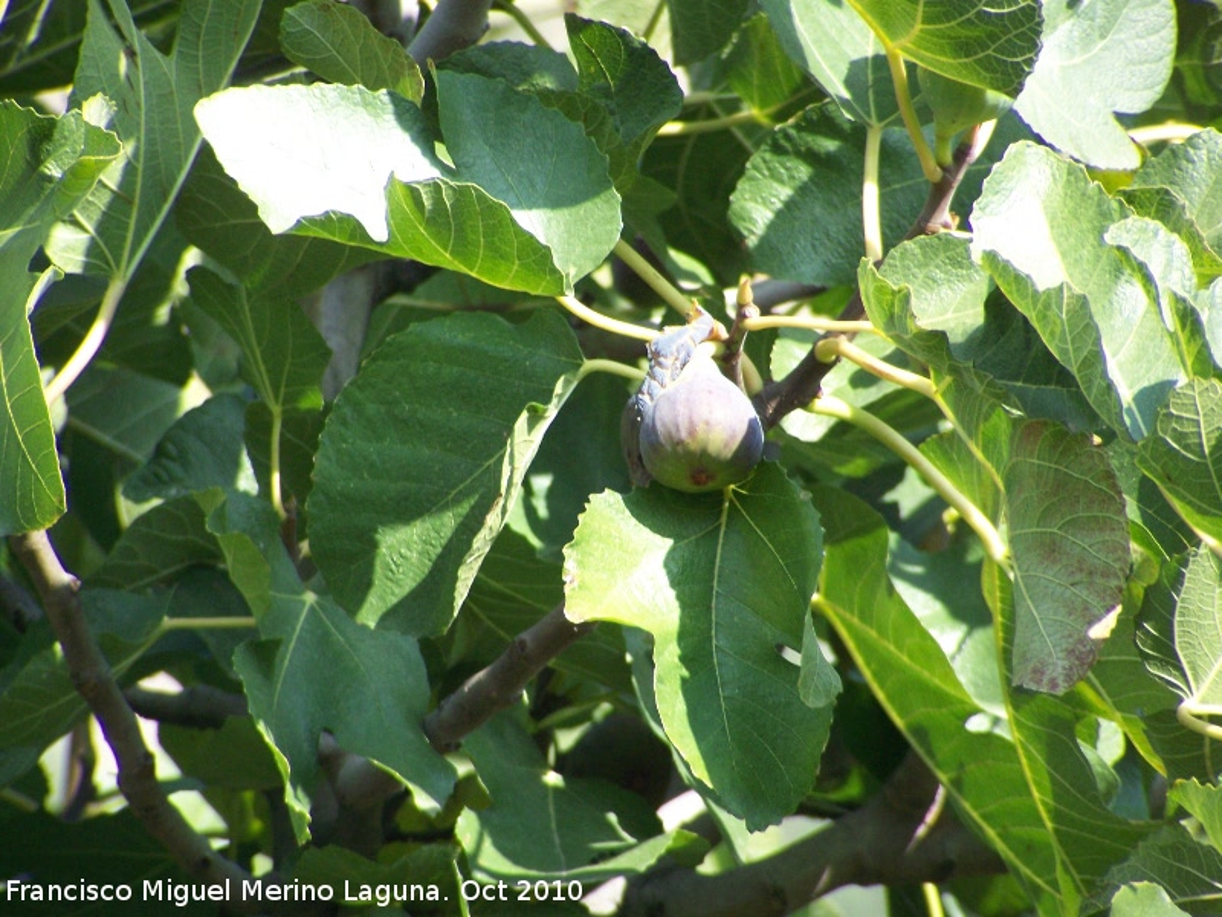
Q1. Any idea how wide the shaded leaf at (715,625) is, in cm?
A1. My estimate is 8.3cm.

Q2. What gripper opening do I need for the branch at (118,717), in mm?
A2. I'd estimate 13mm.

